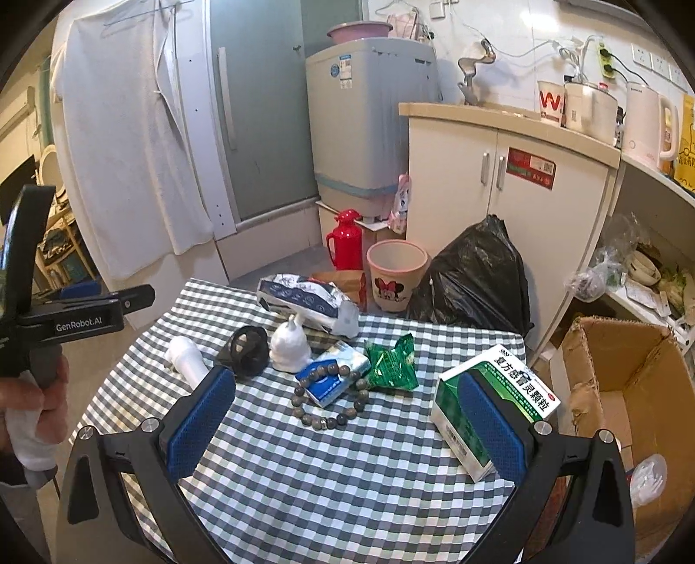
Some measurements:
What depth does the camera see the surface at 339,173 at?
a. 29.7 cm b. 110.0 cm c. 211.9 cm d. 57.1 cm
b. 110.0 cm

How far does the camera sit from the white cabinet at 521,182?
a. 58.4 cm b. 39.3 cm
a. 58.4 cm

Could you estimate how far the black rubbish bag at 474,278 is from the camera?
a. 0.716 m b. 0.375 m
a. 0.716 m

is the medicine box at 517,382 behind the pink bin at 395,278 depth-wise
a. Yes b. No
b. No

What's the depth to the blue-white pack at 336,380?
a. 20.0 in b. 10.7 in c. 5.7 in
b. 10.7 in

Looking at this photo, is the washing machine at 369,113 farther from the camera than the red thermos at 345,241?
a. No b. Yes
a. No

